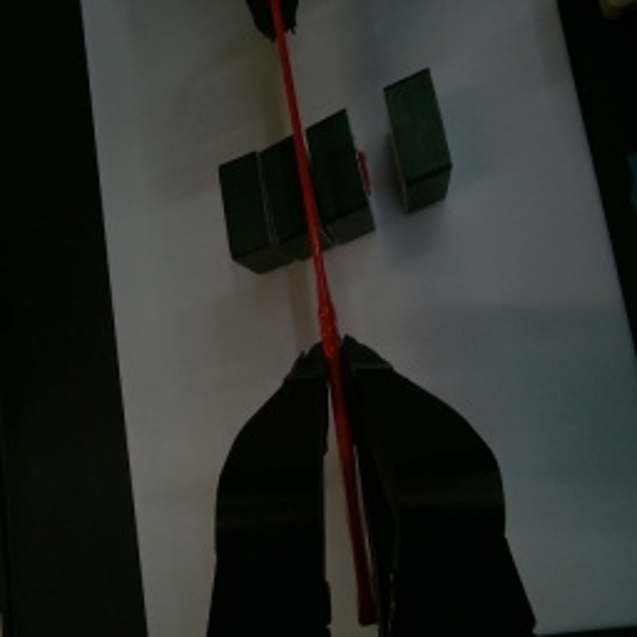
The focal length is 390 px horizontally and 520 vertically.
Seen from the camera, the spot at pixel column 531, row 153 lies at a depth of 202 millimeters.
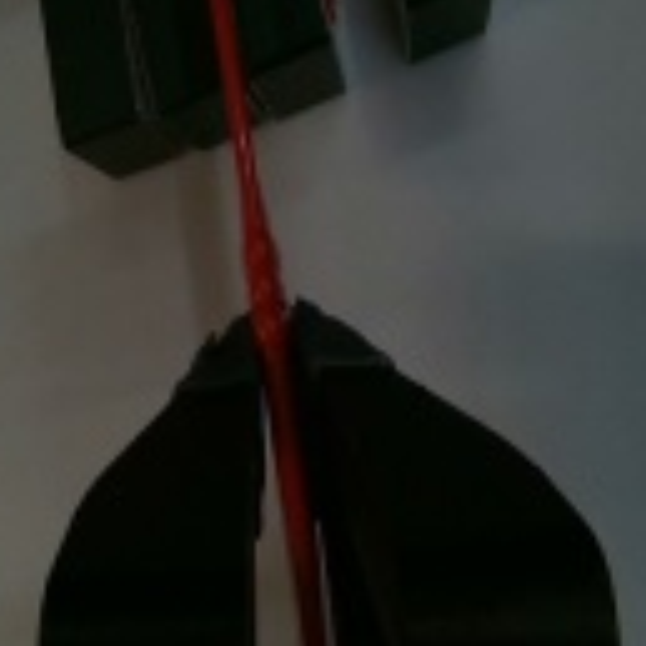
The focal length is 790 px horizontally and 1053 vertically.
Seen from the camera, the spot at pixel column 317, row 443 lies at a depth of 111 millimeters.
